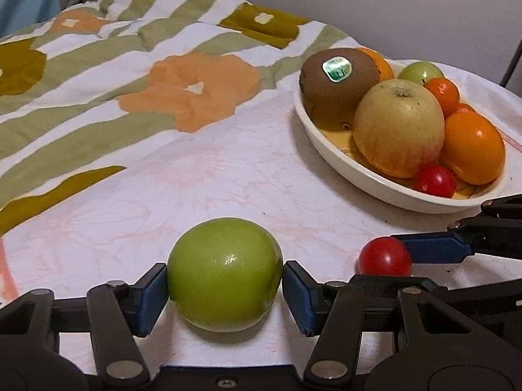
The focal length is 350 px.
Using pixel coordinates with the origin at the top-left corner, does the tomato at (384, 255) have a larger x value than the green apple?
Yes.
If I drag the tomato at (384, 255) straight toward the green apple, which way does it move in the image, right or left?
Left.
